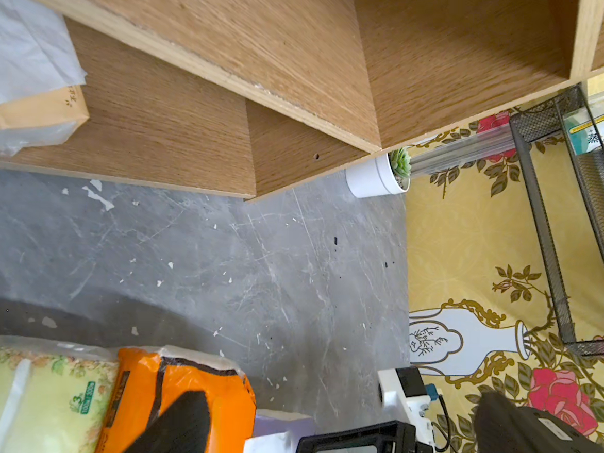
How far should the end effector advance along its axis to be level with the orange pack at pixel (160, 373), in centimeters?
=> 8.0
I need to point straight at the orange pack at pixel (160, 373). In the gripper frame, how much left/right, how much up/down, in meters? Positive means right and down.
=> [-0.104, 0.081]
